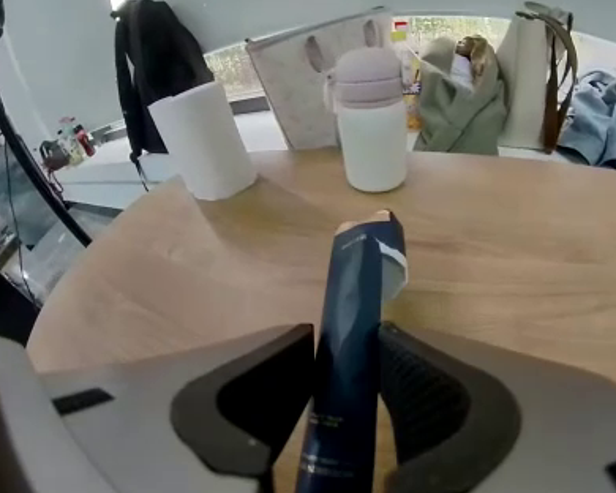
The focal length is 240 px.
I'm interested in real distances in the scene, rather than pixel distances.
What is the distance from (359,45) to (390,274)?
462 millimetres

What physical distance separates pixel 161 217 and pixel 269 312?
0.758 feet

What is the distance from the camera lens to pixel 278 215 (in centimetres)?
25.3

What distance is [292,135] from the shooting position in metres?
0.397

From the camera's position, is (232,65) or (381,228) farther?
(232,65)

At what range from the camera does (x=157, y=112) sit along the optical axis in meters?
0.233

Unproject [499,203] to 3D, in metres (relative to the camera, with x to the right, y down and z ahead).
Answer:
(0.186, -0.038, 0.186)

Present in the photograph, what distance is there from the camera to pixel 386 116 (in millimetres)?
175

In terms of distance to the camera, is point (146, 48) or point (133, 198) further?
point (133, 198)

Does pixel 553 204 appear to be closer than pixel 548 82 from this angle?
Yes

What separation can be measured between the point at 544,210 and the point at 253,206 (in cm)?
31.0

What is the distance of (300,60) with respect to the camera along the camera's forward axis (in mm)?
304

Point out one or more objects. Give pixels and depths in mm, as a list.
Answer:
- carton (365,256): 118 mm

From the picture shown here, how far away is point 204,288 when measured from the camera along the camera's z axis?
212 mm

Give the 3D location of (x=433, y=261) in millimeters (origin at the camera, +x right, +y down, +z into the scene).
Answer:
(96, 14, 170)

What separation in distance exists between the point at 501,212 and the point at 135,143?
0.979 metres

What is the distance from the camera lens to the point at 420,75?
0.342m

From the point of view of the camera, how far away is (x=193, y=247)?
0.830ft
